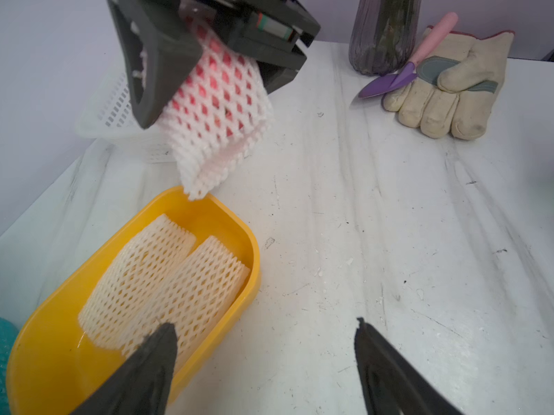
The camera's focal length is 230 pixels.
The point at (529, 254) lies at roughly 25.1 centimetres from the camera.
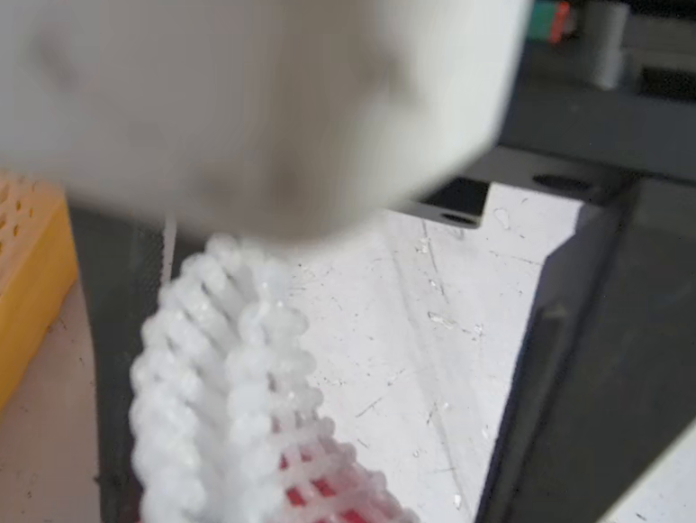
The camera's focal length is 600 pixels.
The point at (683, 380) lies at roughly 8.3 centimetres from the camera.
